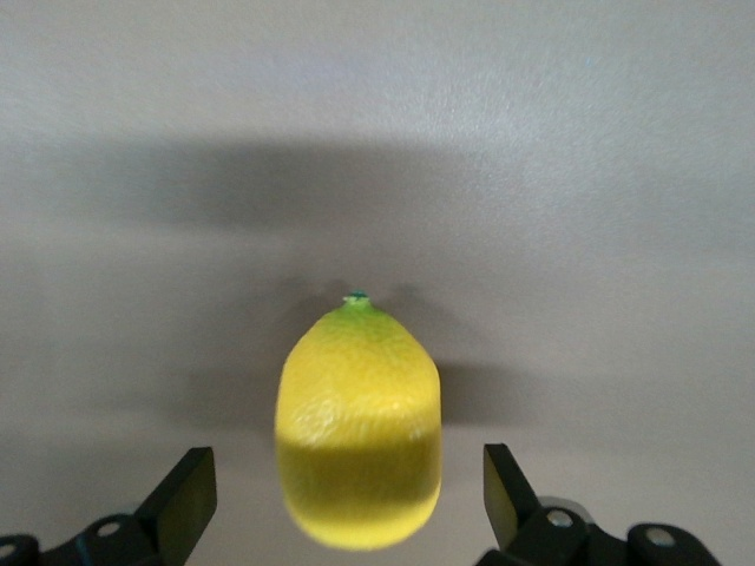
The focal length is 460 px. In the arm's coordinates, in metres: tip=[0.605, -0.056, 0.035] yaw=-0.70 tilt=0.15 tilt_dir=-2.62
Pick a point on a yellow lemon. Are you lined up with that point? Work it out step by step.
Yellow lemon: at (358, 425)
Going straight down, the gripper lands at: (350, 451)
Offset right in the picture: about 0.006 m
Offset up in the picture: about 0.027 m
Picture right, in the arm's axes = (cos(yaw), sin(yaw)) = (cos(-0.70), sin(-0.70)) = (0.765, -0.644)
Picture up, in the arm's axes = (-sin(yaw), cos(yaw)) = (0.644, 0.765)
Move = offset right * picture right + offset up * picture up = 0.006 * (0.765, -0.644) + 0.027 * (0.644, 0.765) = (0.022, 0.017) m
Target = tip + move = (0.605, -0.056) + (0.022, 0.017) = (0.627, -0.039) m
Length of the move = sqrt(0.022^2 + 0.017^2) = 0.028 m
Lined up (within 0.02 m)? 0.028 >= 0.02, so no
